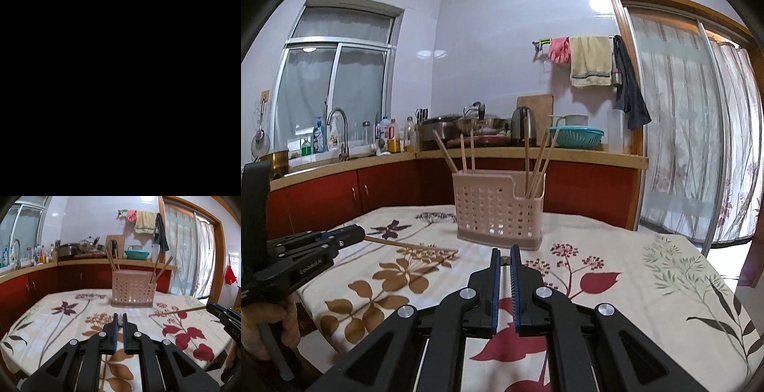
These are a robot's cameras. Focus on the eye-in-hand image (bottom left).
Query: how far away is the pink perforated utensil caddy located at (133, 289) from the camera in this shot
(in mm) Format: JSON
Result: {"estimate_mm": 357}
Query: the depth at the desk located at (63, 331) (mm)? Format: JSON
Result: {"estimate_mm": 220}
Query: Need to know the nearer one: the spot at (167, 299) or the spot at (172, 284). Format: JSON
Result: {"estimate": "spot at (167, 299)"}
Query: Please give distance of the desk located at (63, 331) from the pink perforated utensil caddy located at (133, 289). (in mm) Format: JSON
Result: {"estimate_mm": 290}
